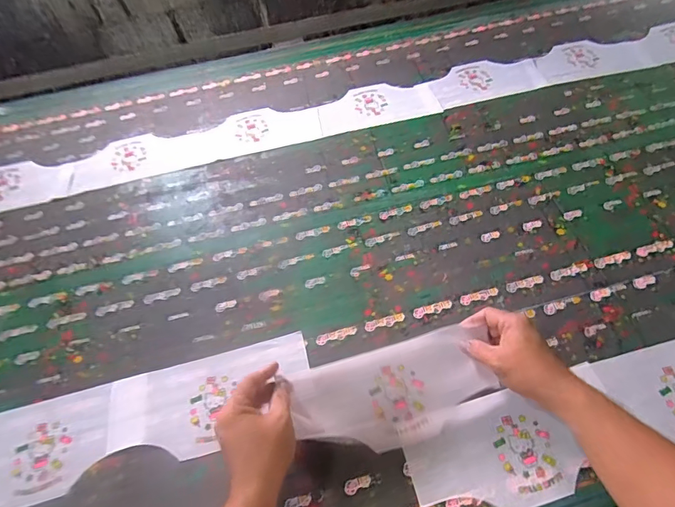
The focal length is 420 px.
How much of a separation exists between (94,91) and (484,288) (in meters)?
1.13

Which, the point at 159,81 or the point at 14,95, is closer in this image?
the point at 159,81

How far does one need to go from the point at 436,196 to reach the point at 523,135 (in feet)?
0.81

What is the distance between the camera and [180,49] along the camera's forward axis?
1688mm

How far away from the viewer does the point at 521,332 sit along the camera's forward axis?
0.49 meters

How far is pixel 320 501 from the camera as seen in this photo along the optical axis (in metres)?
0.53

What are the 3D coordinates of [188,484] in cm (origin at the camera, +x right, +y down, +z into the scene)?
(-18.8, 29.6, 56.8)

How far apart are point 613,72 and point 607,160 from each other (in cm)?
28.3

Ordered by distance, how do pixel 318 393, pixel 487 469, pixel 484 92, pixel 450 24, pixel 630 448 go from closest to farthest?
pixel 630 448 → pixel 487 469 → pixel 318 393 → pixel 484 92 → pixel 450 24

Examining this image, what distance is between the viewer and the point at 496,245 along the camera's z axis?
0.70 metres

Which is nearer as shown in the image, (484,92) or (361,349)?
(361,349)

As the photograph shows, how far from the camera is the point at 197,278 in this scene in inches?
29.79

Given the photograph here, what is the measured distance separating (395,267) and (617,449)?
396mm

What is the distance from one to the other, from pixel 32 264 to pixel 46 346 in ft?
0.62

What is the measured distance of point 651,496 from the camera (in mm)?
358

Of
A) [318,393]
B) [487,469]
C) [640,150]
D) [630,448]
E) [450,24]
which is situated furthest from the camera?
[450,24]

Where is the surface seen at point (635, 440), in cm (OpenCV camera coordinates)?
(28.7, 18.0, 38.1)

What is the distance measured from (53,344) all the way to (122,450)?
0.765ft

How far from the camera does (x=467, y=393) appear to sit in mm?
549

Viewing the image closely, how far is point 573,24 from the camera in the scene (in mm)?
1045

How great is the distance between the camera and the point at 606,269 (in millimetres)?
642

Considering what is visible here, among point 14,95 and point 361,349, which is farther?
point 14,95

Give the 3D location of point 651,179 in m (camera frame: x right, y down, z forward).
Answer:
(0.581, -0.138, 0.729)
